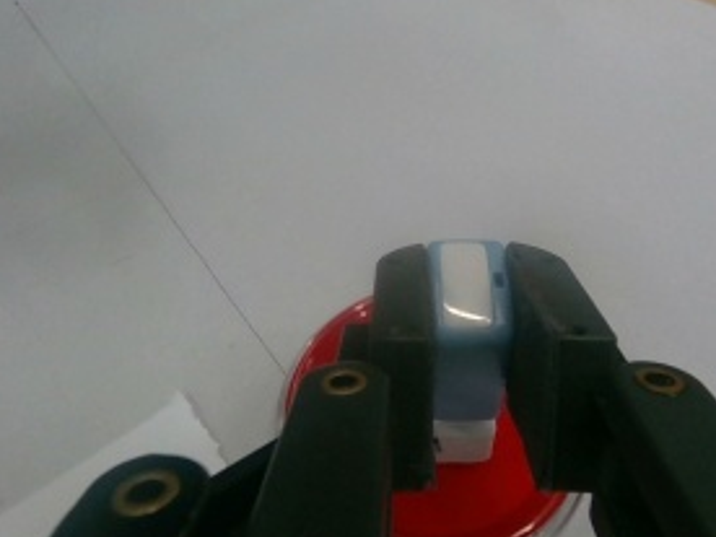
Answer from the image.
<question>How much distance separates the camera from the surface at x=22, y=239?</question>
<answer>About 0.217 m from the camera.</answer>
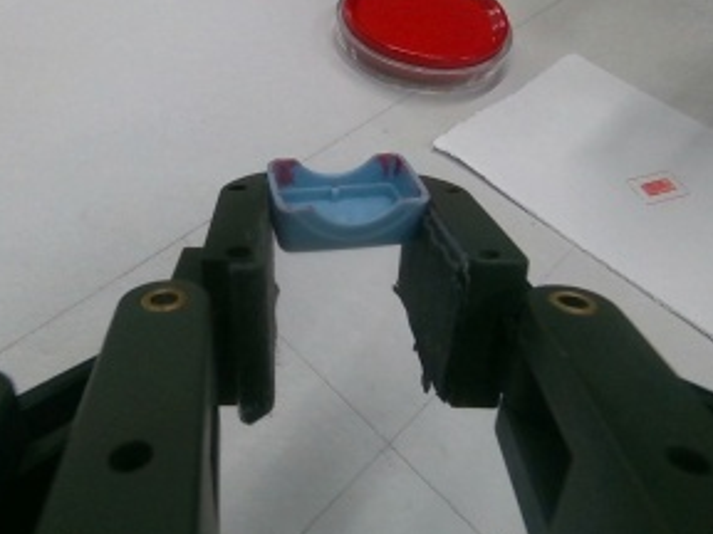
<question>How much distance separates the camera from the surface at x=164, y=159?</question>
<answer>About 0.193 m from the camera.</answer>
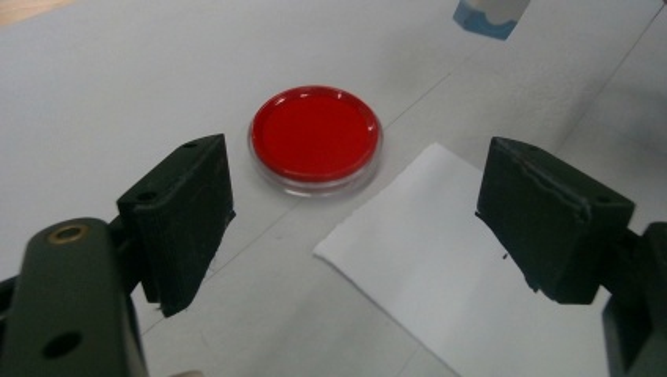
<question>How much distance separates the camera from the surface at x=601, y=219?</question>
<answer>About 0.060 m from the camera.</answer>
